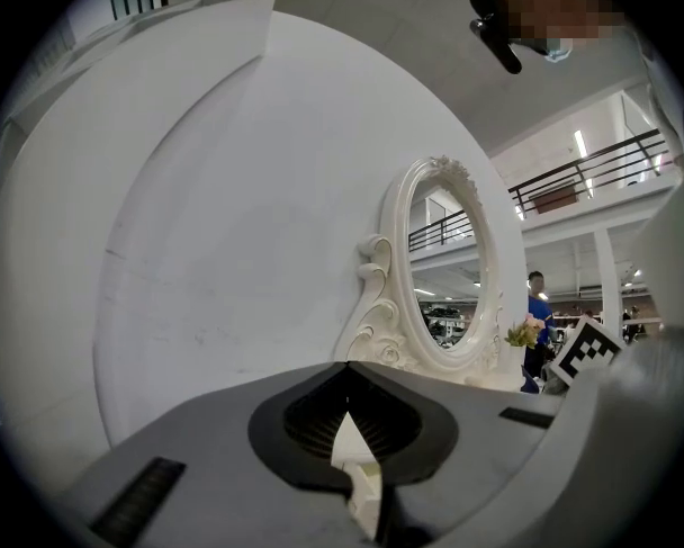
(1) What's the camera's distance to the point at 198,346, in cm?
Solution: 23.4 centimetres
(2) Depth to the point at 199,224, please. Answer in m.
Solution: 0.258 metres
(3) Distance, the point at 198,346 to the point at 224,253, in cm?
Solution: 17.2 centimetres
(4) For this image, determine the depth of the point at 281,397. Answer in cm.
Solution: 6.4 centimetres
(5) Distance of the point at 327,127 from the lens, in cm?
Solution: 38.5 centimetres
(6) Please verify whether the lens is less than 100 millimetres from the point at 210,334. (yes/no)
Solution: No
